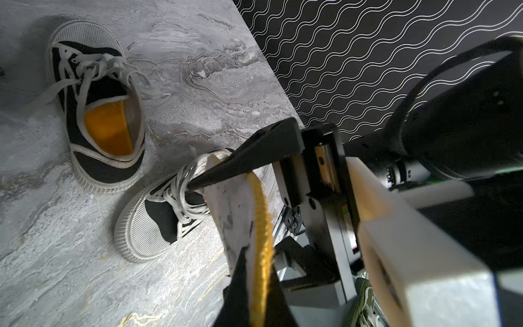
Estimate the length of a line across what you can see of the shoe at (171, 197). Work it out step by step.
True size ≈ 9.1 cm
Edges: (159, 180), (193, 228)
Size in pixels = sqrt((193 - 159)^2 + (228 - 180)^2) = 59 px
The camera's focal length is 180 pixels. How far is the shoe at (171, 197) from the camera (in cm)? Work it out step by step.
Distance = focal length * true size / size in pixels = 180 * 9.1 / 59 = 27.8 cm
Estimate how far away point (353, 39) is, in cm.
51.6
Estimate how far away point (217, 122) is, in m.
0.435
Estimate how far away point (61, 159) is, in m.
0.246
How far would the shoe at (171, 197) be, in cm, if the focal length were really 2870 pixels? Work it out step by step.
Distance = focal length * true size / size in pixels = 2870 * 9.1 / 59 = 442.7 cm
